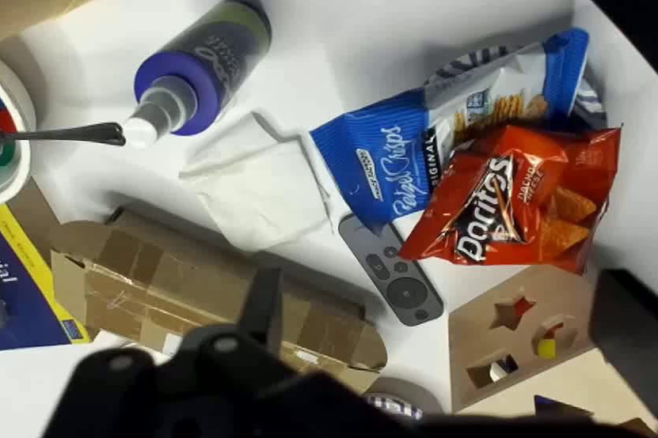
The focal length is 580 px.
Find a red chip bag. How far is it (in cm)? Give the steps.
Position in the image: (514, 209)
Edge pixels: (435, 189), (605, 201)
Apparent size = √((605 - 435)² + (201 - 189)²) = 170 px
Physical size ≈ 12.0 cm
Distance from the camera = focal length × physical size / apparent size = 580 × 12.0 / 170 = 40.9 cm
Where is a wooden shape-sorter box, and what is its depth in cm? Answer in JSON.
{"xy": [531, 310], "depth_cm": 48.7}
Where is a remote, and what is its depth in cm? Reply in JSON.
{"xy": [405, 286], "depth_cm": 55.2}
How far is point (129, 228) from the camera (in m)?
0.52
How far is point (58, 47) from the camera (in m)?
0.47
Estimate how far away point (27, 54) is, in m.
0.48
